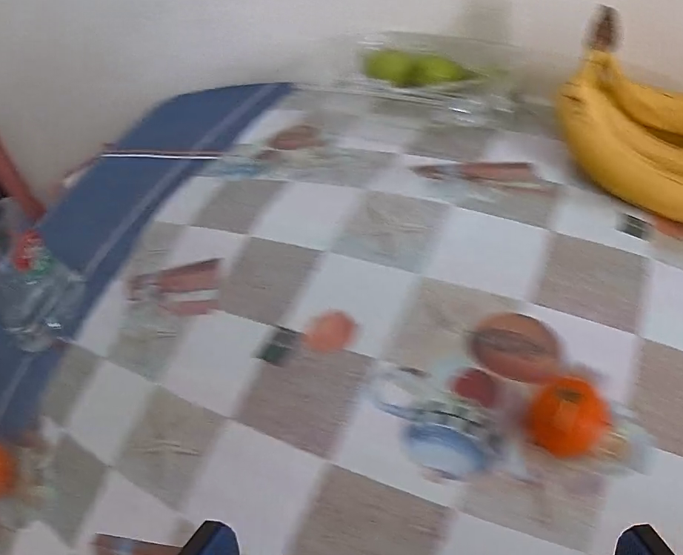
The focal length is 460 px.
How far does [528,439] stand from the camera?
0.633 ft

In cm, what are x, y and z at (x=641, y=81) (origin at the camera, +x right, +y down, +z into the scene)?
(25.2, -19.9, 32.4)

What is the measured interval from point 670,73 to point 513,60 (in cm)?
14.3

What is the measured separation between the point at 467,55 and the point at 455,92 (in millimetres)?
112

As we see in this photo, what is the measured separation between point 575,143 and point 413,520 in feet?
0.886

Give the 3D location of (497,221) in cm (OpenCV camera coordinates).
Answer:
(10.0, -4.0, 28.8)

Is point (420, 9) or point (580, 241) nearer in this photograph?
point (580, 241)

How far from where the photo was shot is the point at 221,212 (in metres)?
0.363

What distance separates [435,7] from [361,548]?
45.4cm

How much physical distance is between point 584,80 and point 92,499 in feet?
1.439

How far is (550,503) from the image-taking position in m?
0.170

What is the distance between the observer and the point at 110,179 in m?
0.502

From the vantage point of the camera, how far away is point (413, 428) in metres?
0.212

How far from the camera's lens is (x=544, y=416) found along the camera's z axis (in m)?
0.175

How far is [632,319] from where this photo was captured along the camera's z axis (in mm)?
217

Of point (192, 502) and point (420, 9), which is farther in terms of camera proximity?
point (420, 9)

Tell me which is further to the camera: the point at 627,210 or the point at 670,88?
the point at 670,88

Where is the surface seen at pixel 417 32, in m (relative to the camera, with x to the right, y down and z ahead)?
(0.063, -0.257, 0.418)

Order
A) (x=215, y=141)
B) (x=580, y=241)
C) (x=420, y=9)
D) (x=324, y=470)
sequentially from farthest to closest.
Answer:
(x=215, y=141)
(x=420, y=9)
(x=580, y=241)
(x=324, y=470)

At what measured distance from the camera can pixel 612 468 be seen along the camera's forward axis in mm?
171

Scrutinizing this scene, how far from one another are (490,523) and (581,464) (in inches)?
2.08

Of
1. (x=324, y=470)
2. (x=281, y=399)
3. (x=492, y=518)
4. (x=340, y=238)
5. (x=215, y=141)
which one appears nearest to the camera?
(x=492, y=518)

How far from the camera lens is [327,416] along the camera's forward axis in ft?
0.748
